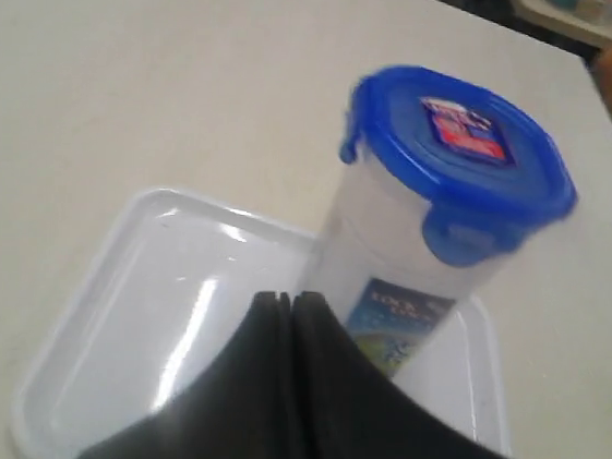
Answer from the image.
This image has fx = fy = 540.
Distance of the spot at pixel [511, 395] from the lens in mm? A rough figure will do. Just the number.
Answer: 349
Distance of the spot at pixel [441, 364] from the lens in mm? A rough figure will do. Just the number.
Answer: 347
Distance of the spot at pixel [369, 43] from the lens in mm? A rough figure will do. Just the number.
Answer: 656
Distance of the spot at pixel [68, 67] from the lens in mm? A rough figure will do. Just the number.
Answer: 445
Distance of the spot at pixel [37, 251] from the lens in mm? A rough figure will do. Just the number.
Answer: 316
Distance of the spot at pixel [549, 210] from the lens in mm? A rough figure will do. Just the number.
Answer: 178
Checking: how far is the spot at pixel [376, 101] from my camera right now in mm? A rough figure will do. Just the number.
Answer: 193
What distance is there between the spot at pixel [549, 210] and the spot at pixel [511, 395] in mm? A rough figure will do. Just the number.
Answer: 210
